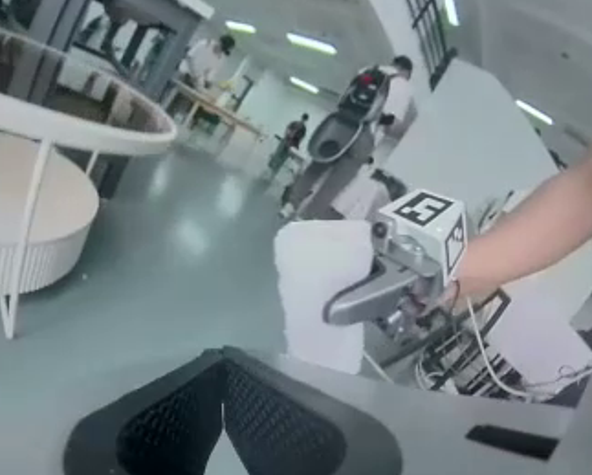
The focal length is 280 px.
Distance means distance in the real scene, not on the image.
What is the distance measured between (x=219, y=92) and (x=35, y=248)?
351.1 cm

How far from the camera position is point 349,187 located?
2423mm

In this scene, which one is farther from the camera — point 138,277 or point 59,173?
point 138,277

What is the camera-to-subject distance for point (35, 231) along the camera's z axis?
331 mm

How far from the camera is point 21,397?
28.0cm

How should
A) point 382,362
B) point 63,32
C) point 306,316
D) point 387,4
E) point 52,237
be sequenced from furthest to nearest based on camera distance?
point 387,4
point 382,362
point 63,32
point 52,237
point 306,316

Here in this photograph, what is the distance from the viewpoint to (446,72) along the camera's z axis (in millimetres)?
4843

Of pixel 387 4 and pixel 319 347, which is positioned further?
pixel 387 4

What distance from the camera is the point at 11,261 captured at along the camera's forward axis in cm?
29.3

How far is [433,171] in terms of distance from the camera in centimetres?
479.7

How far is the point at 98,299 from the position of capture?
0.560 meters

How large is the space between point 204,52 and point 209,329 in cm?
354.1

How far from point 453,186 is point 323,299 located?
518.5cm

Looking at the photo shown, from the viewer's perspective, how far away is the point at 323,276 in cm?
23.7

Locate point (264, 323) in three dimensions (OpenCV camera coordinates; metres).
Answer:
(-0.105, 0.317, 1.004)

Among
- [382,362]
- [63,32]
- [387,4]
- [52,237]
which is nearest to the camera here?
[52,237]

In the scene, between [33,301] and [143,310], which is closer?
[33,301]

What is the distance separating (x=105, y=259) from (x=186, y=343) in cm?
35.0

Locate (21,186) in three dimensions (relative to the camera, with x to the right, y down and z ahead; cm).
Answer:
(-54.6, -9.8, 37.1)

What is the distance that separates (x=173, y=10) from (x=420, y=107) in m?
5.495

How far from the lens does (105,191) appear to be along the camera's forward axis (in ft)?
2.861

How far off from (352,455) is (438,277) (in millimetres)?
260

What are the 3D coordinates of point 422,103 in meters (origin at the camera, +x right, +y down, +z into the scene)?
(2.526, -2.455, 5.011)
